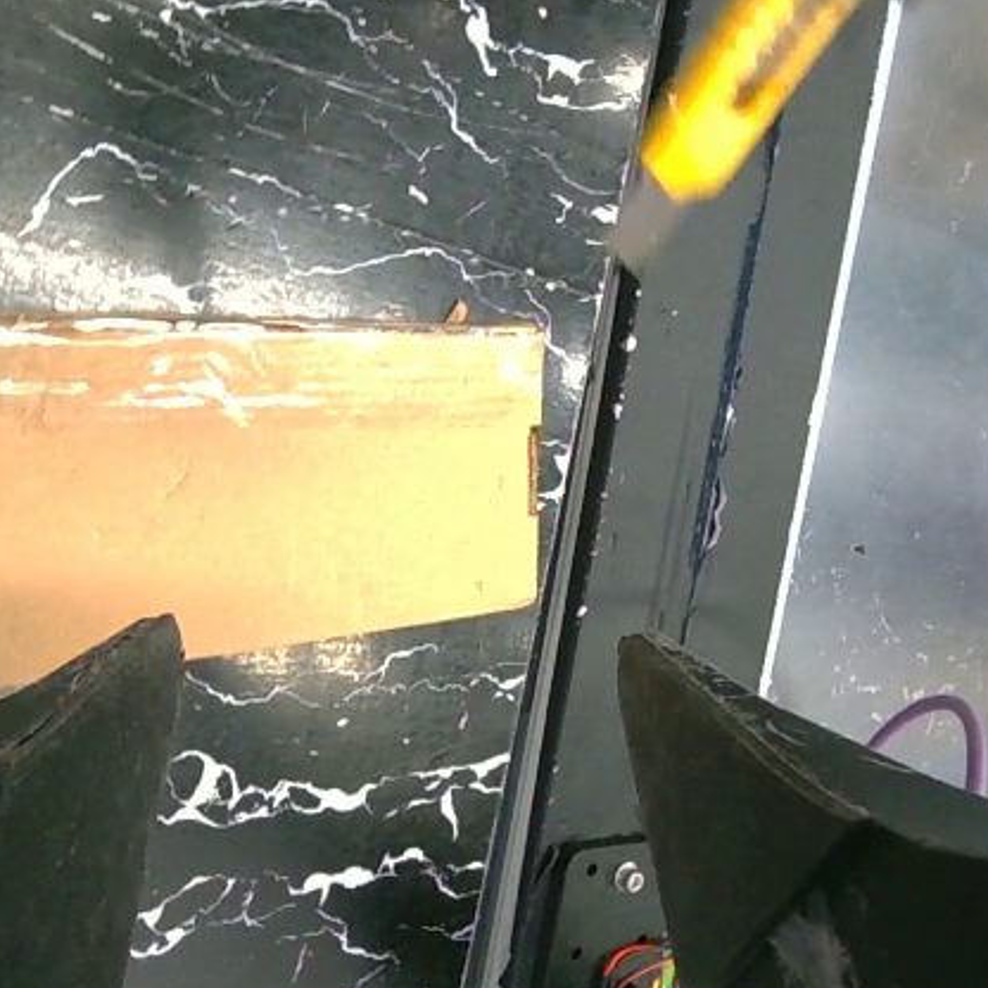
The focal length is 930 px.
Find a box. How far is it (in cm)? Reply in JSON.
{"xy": [274, 485], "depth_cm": 26.2}
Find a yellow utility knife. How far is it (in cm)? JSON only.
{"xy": [789, 5], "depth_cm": 14.3}
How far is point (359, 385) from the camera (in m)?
0.270
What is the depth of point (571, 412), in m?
0.376
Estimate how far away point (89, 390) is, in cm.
23.3
